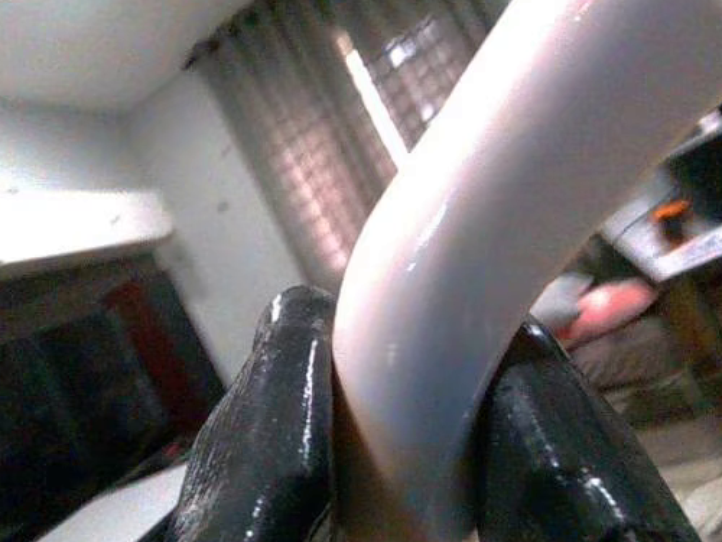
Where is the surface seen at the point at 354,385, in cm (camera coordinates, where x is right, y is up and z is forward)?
(-0.1, -1.3, 6.8)

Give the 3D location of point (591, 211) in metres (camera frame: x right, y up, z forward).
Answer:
(0.025, 0.006, 0.064)

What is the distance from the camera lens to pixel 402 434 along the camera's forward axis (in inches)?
2.63

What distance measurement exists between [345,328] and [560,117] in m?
0.03

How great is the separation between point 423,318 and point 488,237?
1.1 cm

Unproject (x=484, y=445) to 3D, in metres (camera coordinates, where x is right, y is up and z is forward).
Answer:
(0.014, -0.020, 0.067)

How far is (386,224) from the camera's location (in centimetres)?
7.0

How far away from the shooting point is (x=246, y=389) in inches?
2.48

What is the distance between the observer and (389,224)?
0.227ft

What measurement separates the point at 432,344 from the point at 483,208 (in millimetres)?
16

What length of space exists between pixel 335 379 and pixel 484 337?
0.060 ft

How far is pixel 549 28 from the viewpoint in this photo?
6.2 centimetres

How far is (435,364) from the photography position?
6.5 cm

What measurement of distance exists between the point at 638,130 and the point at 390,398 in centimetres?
3.9

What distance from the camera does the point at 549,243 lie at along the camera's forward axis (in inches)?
2.52

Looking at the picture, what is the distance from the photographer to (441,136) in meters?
0.07

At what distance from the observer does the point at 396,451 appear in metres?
0.07
